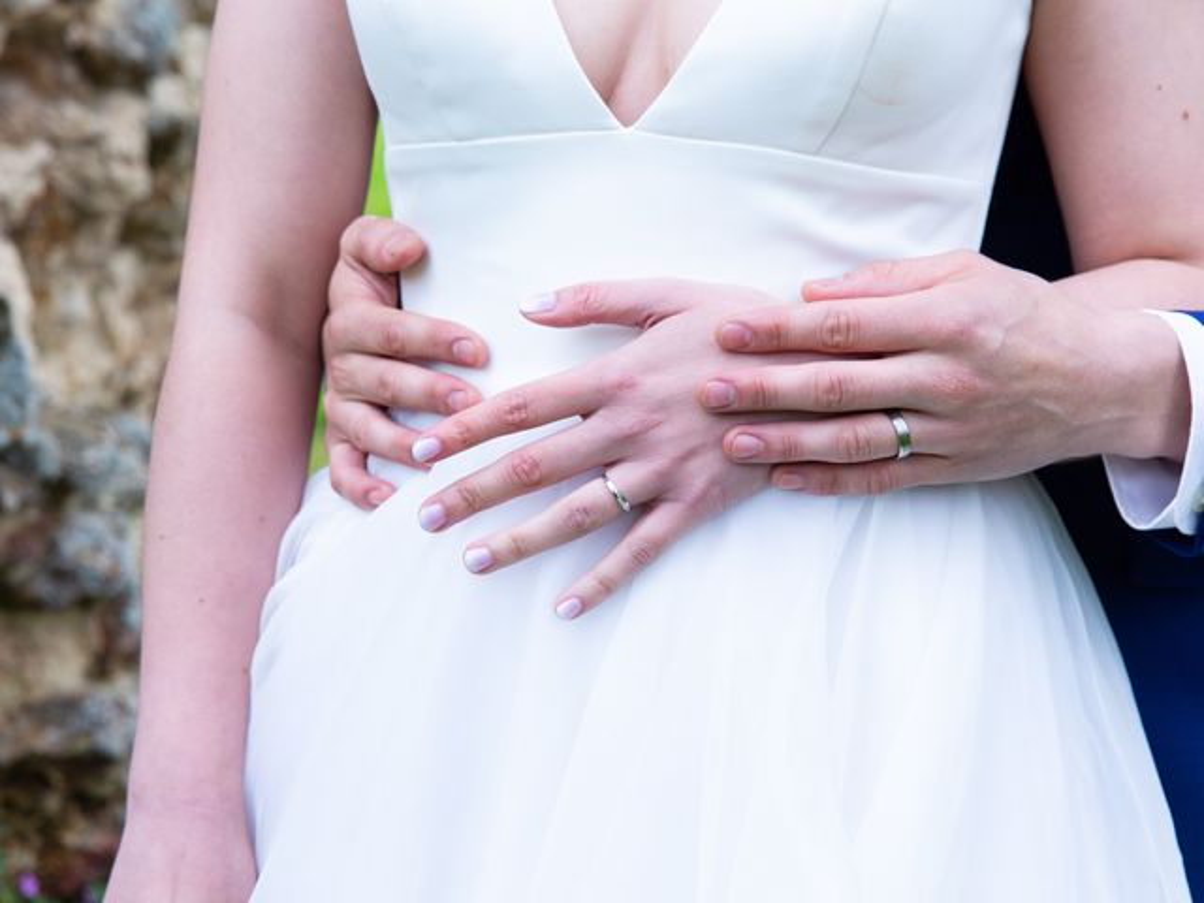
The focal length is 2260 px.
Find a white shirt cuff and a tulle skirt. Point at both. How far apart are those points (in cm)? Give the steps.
White shirt cuff: pixel (1169, 478), depth ≈ 103.7 cm
Tulle skirt: pixel (698, 713), depth ≈ 94.4 cm
Gap across the image ≈ 24.0 cm
Depth gap = 103.7 - 94.4 = 9.3 cm
Distance = √(gap across the image² + depth gap²) = √(24.0² + 9.3²) = 25.7 cm
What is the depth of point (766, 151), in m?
1.020
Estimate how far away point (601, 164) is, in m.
1.036
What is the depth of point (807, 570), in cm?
97.7
